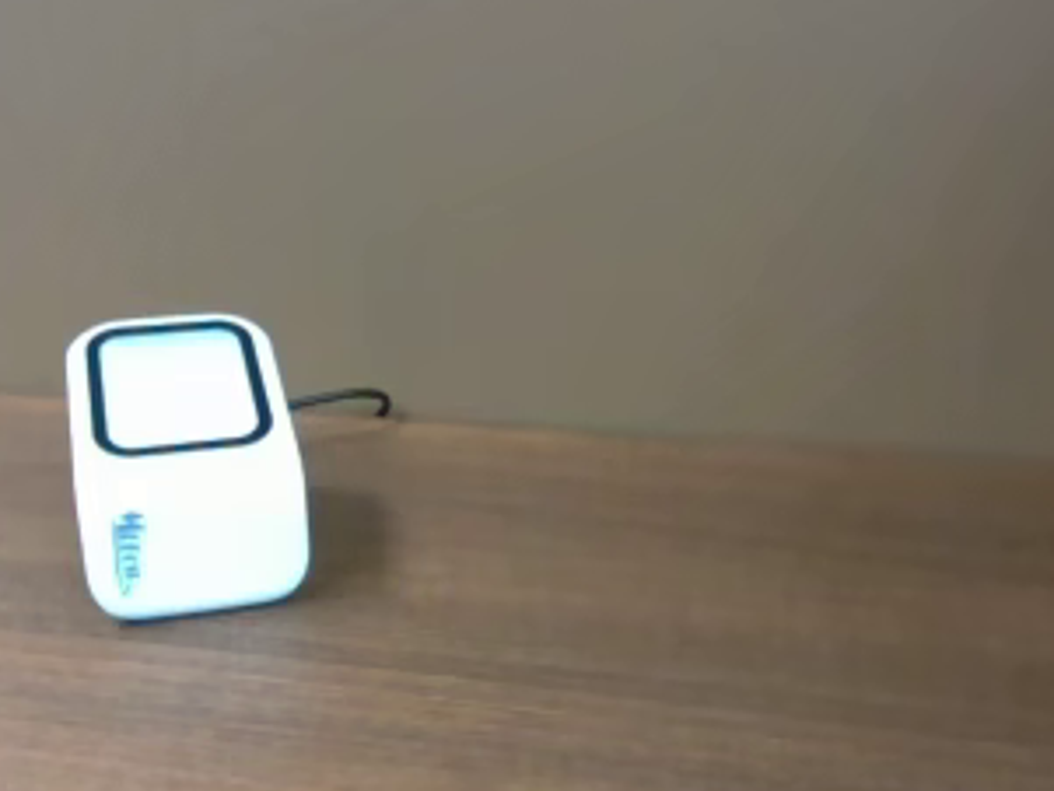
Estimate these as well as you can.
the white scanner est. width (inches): 3.5
